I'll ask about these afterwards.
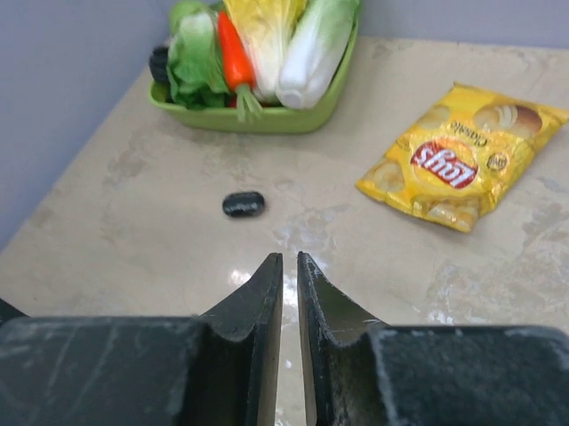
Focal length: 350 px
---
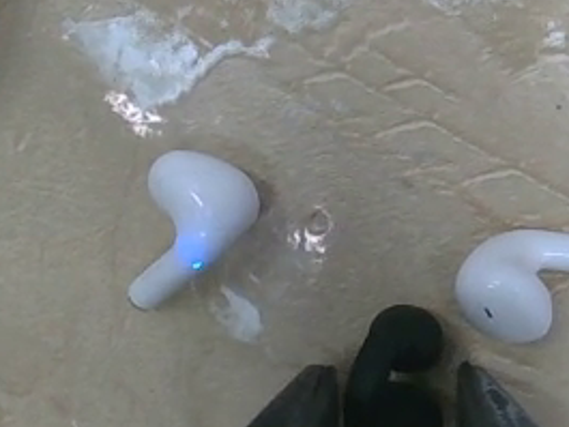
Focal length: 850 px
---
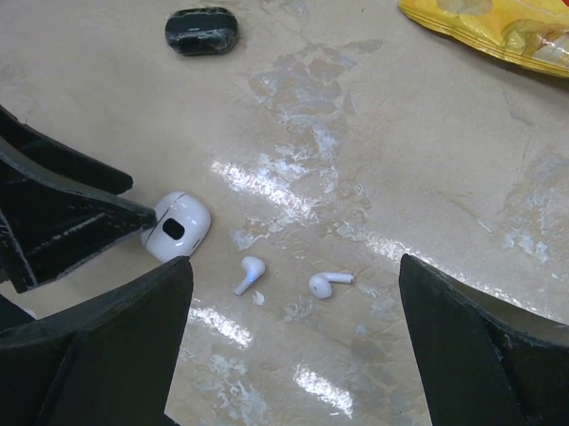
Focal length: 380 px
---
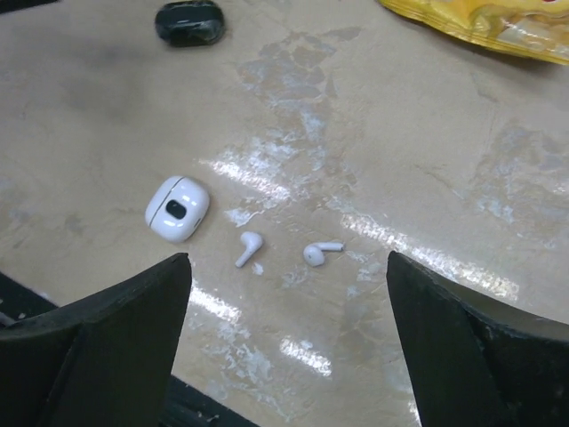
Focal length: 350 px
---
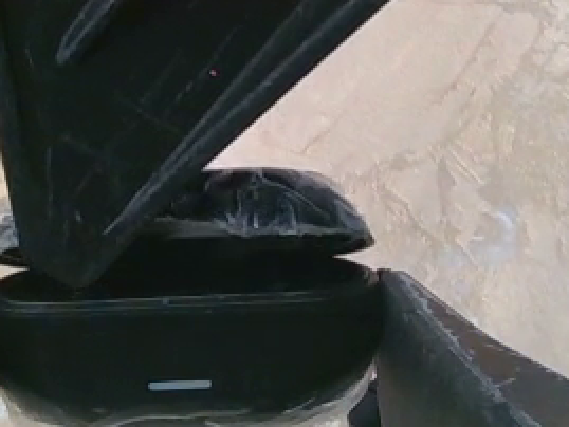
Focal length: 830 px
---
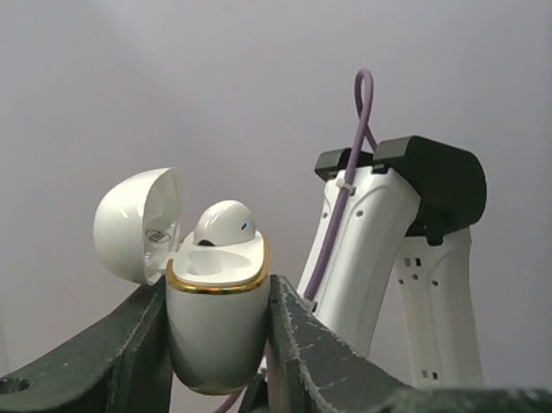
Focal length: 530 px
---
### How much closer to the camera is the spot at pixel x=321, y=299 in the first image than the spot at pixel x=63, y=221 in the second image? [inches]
2.6

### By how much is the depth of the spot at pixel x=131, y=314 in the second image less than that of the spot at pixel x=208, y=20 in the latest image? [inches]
26.4

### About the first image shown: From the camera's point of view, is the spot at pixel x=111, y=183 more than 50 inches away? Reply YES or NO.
NO

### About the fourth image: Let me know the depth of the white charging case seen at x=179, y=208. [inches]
11.1

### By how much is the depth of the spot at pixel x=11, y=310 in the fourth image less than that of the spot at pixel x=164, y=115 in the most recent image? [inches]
21.3

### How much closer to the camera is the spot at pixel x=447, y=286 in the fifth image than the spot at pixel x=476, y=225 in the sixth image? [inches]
16.9

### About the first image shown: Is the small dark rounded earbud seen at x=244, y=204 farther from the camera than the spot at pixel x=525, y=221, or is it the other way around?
small dark rounded earbud seen at x=244, y=204

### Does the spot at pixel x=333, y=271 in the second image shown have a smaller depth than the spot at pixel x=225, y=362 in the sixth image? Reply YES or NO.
NO

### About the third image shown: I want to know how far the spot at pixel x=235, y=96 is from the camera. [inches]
12.8

